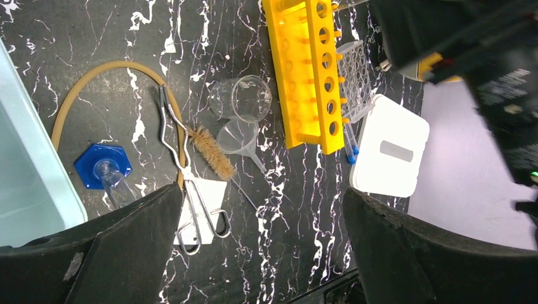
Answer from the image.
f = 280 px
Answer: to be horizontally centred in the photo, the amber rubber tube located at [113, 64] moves right.
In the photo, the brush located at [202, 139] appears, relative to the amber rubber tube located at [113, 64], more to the right.
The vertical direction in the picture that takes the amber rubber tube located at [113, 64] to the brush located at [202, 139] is down.
